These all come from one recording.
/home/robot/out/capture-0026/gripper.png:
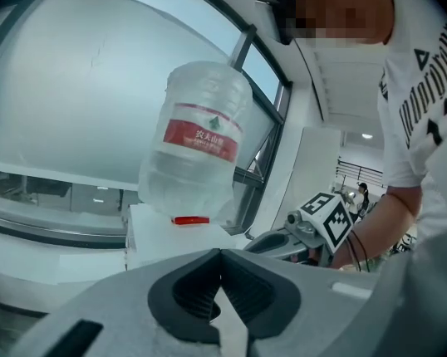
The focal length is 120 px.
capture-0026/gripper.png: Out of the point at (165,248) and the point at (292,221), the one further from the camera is the point at (165,248).
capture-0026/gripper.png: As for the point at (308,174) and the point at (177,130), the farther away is the point at (308,174).
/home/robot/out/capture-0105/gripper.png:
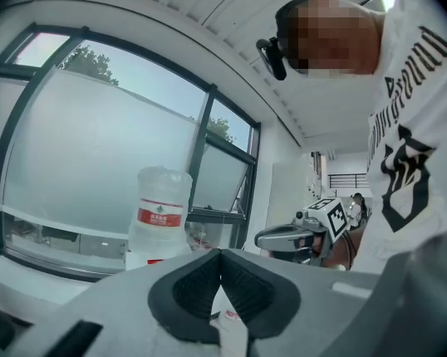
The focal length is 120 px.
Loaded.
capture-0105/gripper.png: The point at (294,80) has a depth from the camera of 134 cm.
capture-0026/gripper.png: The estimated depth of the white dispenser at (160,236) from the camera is 27 cm.
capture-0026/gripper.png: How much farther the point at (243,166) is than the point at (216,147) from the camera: 122 cm.
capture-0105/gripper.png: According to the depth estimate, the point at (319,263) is 18 cm from the camera.
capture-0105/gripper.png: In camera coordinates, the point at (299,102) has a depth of 166 cm.
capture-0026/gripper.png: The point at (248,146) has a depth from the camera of 140 cm.
